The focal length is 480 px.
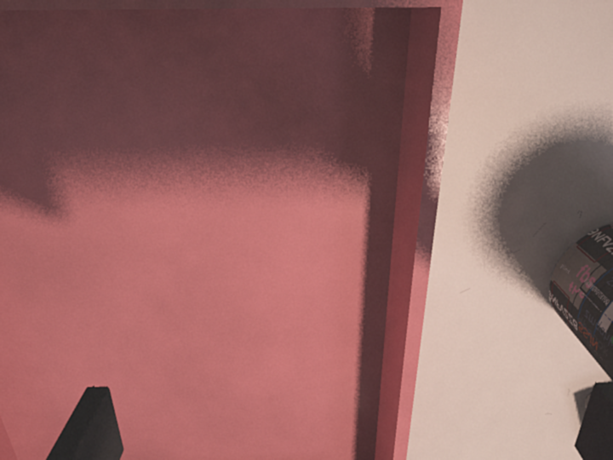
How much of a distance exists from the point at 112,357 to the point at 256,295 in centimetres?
7.3

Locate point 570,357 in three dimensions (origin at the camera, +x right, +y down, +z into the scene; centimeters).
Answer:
(12.3, 5.9, 22.4)

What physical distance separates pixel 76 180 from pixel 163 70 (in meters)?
0.053

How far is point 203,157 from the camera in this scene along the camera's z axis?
6.85 inches

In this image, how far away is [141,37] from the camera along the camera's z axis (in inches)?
6.13

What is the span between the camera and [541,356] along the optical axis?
0.223 metres

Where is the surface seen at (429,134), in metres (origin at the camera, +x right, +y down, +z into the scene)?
(0.035, -0.027, 0.137)

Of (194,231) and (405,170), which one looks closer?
(405,170)

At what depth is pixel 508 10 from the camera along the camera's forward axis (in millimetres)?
158

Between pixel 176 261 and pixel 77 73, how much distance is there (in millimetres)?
76

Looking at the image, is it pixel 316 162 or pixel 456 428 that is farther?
pixel 456 428

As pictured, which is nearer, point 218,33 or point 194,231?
point 218,33

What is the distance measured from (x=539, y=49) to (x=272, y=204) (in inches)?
4.23

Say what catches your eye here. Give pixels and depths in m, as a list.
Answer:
- tray (220,221): 0.185 m

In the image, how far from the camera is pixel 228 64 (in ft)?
0.525

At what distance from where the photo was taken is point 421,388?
0.230 metres

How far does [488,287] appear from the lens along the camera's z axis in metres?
0.206

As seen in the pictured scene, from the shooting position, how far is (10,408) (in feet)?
0.739
